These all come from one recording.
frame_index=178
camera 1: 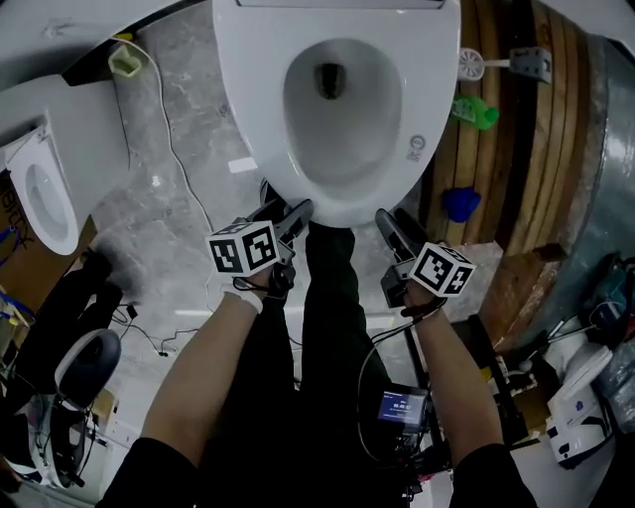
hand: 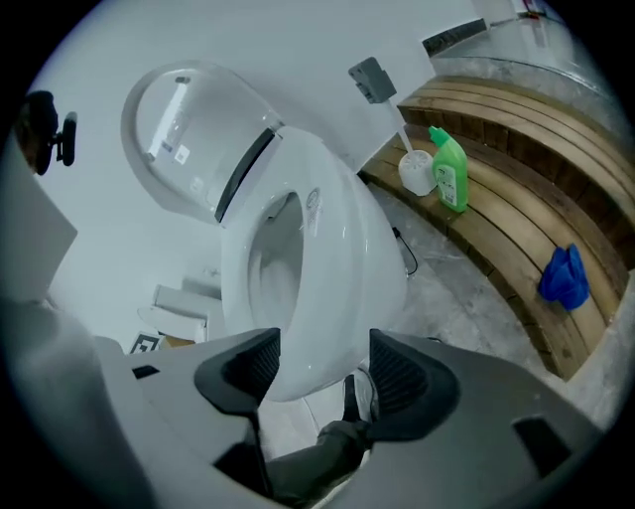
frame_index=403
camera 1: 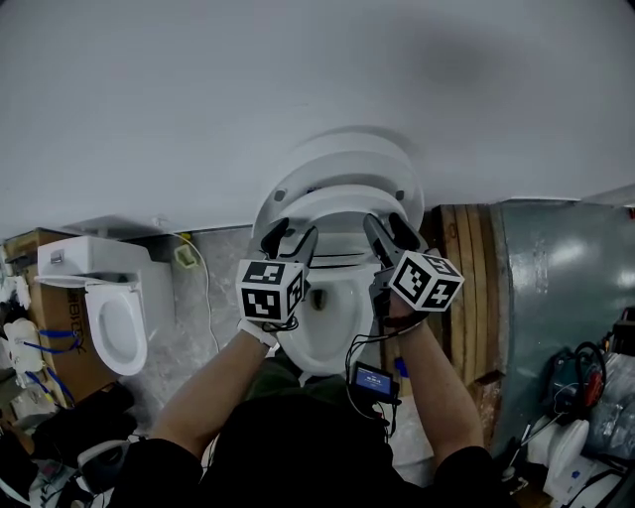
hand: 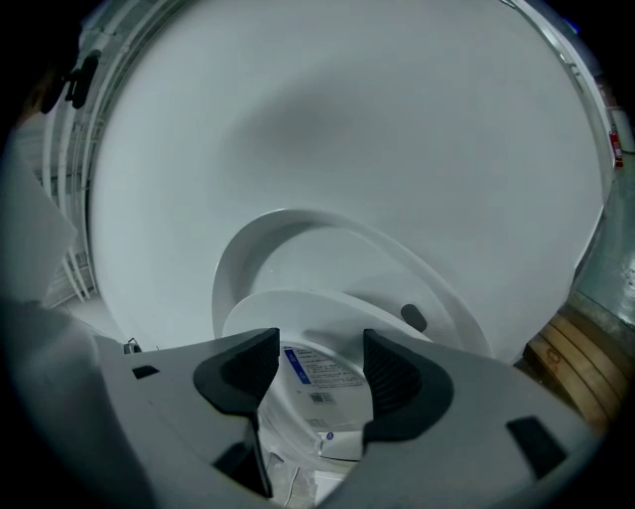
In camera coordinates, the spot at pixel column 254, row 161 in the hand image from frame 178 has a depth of 0.314 metres.
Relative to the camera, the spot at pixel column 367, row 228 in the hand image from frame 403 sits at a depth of 0.168 metres.
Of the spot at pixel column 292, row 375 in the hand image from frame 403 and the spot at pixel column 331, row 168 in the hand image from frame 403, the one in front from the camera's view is the spot at pixel column 331, row 168 in the hand image from frame 403.
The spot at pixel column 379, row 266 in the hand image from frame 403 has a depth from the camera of 0.166 metres.
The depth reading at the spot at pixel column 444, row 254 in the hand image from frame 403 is 0.162 metres.
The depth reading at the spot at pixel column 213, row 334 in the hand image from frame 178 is 0.694 metres.
